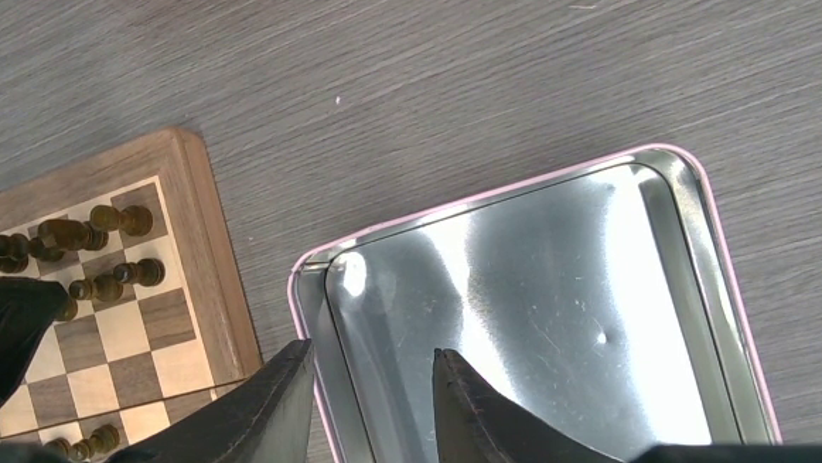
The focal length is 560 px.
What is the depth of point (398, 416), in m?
0.304
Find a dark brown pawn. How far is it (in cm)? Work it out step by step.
Position in the image: (135, 221)
Edge pixels: (89, 220), (152, 220)
Size in pixels = 152 − 89 = 63 px
Physical size ≈ 3.3 cm
Distance from the camera = focal length × physical size / size in pixels = 560 × 3.3 / 63 = 29.3 cm
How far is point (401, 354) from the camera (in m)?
0.301
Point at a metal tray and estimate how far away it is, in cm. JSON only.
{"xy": [579, 282], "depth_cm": 27.6}
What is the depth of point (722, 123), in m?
0.257
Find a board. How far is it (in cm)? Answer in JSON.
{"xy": [145, 357], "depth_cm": 31.2}
